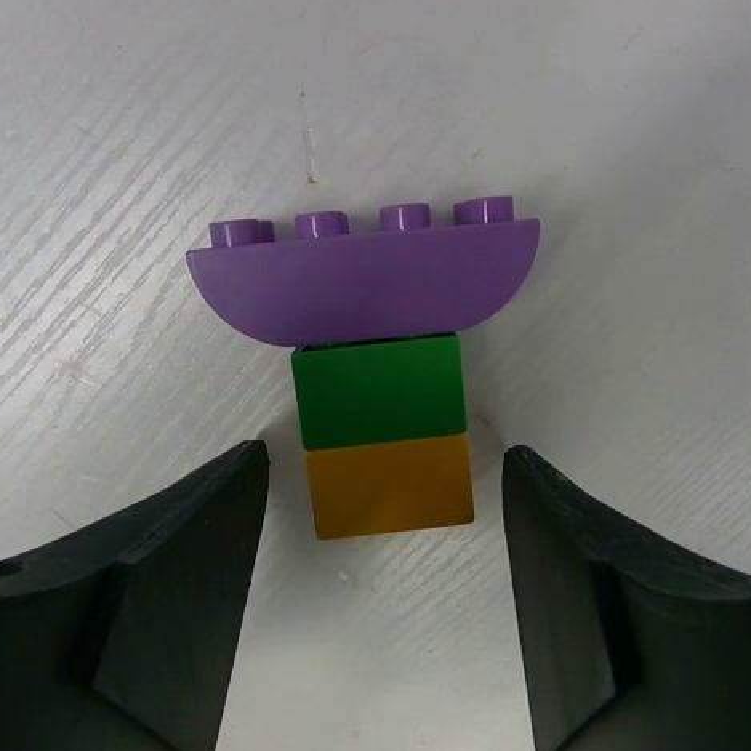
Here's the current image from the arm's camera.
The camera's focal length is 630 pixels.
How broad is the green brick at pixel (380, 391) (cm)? about 1.9 centimeters
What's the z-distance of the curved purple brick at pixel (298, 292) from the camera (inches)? about 4.3 inches
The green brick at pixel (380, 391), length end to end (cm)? about 3.0 centimeters
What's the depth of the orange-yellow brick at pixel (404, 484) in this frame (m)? about 0.121 meters
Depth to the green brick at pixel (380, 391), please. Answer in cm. about 11.6 centimeters
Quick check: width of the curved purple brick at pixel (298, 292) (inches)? about 0.7 inches
